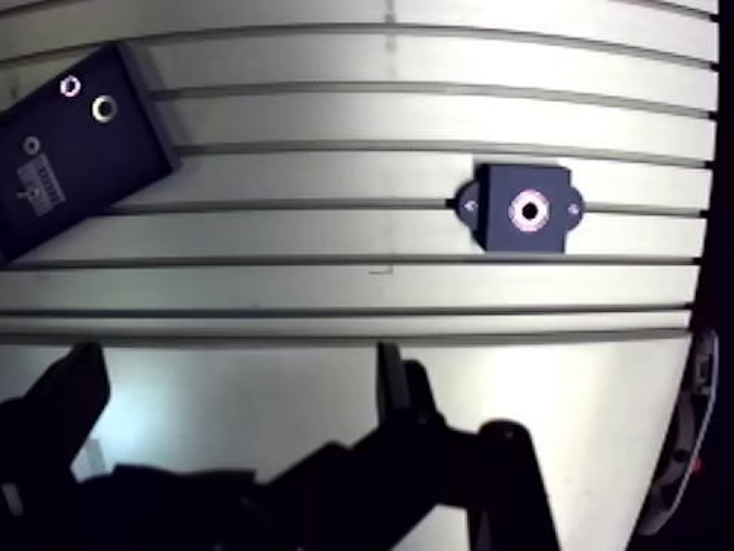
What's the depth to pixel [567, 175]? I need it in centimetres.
45.4
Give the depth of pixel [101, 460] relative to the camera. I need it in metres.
0.536
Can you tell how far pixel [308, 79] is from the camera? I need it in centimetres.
44.3
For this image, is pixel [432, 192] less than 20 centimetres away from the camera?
No.
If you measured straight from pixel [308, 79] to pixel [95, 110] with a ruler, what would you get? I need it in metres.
0.186
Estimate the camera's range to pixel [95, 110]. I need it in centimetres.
42.9
